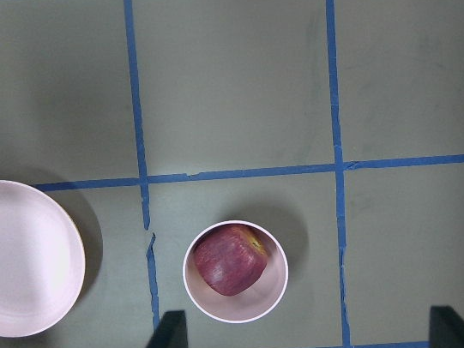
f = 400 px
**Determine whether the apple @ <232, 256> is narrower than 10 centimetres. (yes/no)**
yes

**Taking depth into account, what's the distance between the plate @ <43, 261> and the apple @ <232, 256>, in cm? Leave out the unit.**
24.3

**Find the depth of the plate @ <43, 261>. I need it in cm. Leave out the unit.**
49.8

